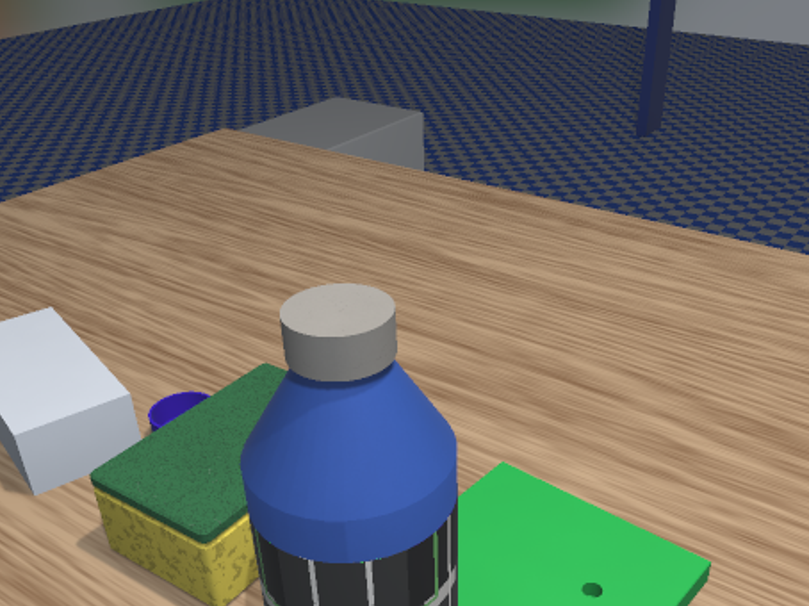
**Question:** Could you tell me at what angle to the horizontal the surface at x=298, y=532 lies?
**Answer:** About 90°.

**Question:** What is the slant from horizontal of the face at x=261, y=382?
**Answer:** About 0°.

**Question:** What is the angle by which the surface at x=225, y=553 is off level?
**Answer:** About 90°.

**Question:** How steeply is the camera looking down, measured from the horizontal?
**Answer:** About 27°.

